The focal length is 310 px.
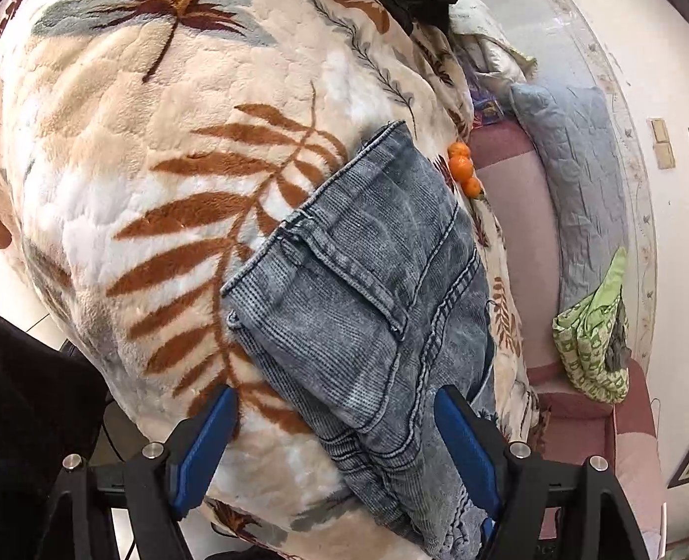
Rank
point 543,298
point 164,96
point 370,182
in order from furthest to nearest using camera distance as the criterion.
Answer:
point 543,298
point 370,182
point 164,96

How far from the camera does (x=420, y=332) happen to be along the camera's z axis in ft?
0.471

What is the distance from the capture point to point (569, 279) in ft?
2.136

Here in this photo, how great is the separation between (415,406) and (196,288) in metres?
0.102

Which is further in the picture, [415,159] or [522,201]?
[522,201]

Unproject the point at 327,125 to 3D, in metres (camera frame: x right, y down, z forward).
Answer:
(-0.009, -0.088, 0.157)

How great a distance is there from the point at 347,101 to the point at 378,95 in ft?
0.229

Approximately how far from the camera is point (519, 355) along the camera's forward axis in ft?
2.135

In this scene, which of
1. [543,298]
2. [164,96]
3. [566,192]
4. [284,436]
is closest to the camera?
[164,96]

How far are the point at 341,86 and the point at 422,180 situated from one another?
9.2cm

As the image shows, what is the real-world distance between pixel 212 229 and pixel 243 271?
0.022 meters

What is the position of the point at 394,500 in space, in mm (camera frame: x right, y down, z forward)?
(28, 114, 127)

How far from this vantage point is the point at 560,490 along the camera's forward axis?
0.053 m

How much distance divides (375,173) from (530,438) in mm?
993

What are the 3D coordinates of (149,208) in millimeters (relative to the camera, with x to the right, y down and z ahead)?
(-69, -27, 91)

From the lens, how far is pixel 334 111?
0.547 feet

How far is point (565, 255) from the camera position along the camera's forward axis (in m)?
0.650

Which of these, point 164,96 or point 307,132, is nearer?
point 164,96

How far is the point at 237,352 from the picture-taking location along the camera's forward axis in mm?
110

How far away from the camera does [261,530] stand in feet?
0.535

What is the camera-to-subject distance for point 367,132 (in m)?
0.189

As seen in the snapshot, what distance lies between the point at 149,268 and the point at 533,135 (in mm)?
804

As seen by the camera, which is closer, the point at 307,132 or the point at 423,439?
the point at 423,439
